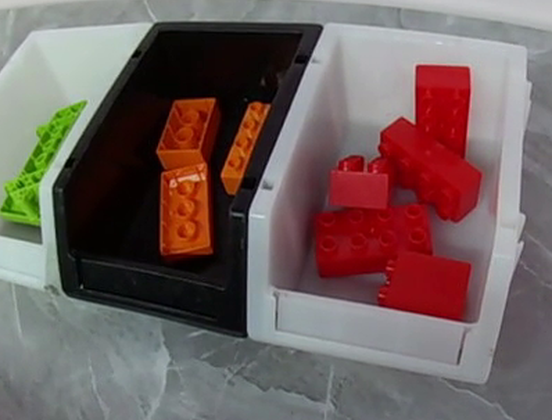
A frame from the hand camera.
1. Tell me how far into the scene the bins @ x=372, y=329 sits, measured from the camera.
26.5cm
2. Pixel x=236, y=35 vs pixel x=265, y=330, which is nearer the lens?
pixel x=265, y=330
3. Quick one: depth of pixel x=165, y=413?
30.3cm
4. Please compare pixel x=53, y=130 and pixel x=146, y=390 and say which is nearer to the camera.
pixel x=146, y=390
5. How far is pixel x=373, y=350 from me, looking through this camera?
26.6cm
